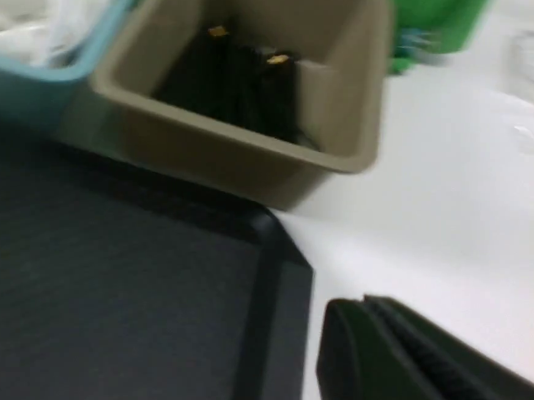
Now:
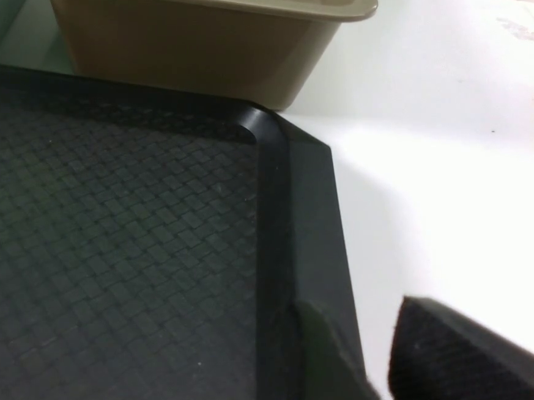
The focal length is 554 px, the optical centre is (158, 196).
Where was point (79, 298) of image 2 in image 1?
[98, 376]
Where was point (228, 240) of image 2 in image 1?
[220, 338]
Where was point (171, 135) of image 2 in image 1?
[192, 228]
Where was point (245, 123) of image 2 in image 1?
[254, 224]
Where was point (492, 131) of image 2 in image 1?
[470, 253]
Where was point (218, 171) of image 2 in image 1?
[224, 269]
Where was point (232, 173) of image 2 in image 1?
[235, 273]
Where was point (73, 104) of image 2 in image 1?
[116, 186]
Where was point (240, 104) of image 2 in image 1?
[253, 207]
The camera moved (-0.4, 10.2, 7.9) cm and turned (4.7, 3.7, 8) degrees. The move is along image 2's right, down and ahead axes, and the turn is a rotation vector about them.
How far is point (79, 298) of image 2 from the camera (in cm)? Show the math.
Same point in image 1: (98, 376)
Lens distortion: small
Without the rotation = (98, 376) rotated by (-4.7, -3.7, -8) degrees = (89, 439)
Disparity in y = 439 - 298 = 141 px
Pixels from centre = 439 - 196 = 243 px
Depth = (focal length * move down - pixels from centre * move ahead) / disparity = (554 * 10.2 - 243 * 7.9) / 141 = (5650.8 - 1919.7) / 141 = 3731.1 / 141 = 26.5 cm
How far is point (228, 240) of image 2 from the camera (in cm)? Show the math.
Same point in image 1: (220, 338)
Lens distortion: small
Without the rotation = (220, 338) rotated by (-4.7, -3.7, -8) degrees = (208, 379)
Disparity in y = 379 - 240 = 139 px
Pixels from centre = 379 - 196 = 183 px
Depth = (focal length * move down - pixels from centre * move ahead) / disparity = (554 * 10.2 - 183 * 7.9) / 139 = (5650.8 - 1445.7) / 139 = 4205.1 / 139 = 30.3 cm
